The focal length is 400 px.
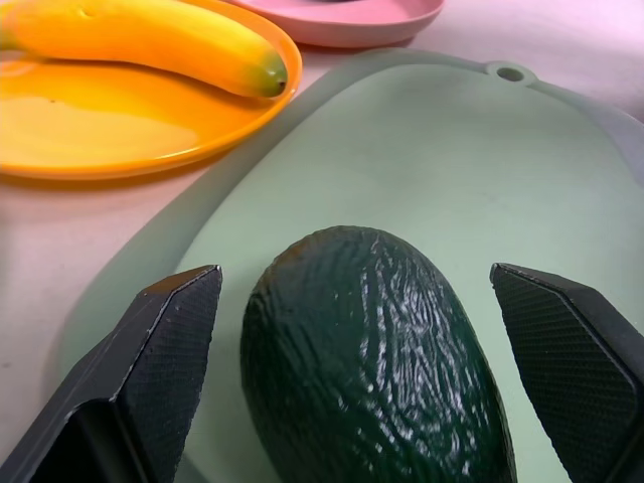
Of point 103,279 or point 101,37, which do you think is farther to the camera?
point 101,37

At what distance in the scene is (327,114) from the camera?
0.657 feet

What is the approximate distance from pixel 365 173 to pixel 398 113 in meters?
0.053

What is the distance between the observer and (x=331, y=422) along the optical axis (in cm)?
7.4

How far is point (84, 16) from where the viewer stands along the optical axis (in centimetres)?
18.9

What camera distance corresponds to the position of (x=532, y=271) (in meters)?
0.088

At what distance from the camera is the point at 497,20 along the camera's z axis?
0.318 metres

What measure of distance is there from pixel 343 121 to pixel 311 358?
0.146m

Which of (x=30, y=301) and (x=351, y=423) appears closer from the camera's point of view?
(x=351, y=423)

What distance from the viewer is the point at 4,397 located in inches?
4.27

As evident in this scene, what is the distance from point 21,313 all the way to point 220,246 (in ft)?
0.215

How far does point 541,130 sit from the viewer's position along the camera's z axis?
0.707 ft

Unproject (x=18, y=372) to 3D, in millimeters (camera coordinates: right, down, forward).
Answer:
(-88, 38, 113)

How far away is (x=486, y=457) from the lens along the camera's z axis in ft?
0.233

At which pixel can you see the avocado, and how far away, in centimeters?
[372,352], 7.9 centimeters

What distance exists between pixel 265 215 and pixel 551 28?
31.4 centimetres

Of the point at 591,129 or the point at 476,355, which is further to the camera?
the point at 591,129

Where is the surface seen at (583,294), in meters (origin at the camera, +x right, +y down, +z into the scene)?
(0.049, 0.010, 0.073)
